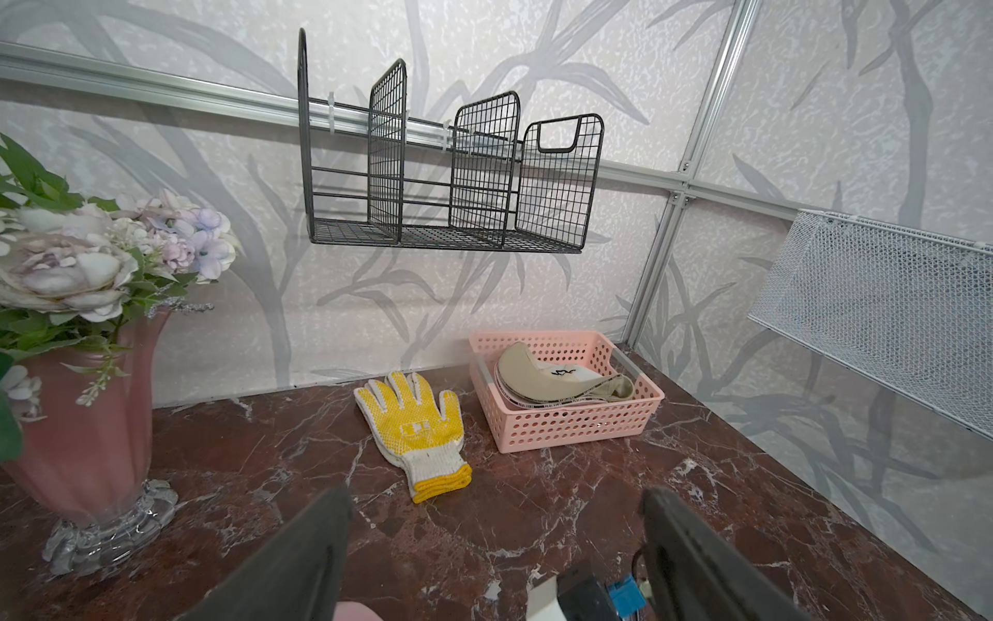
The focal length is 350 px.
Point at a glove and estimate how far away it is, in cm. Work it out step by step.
Location: (419, 434)
Endpoints: (380, 451), (460, 413)
Span in pixels = sqrt((460 - 380)**2 + (451 - 413)**2) = 89 px
True span ~ 12.9 cm
Distance from the camera = focal length * true span / span in pixels = 350 * 12.9 / 89 = 50.7 cm
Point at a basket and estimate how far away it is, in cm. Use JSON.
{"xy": [525, 430], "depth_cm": 50.6}
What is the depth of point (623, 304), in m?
0.916
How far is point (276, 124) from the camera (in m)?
0.451
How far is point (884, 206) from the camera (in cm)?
54.1
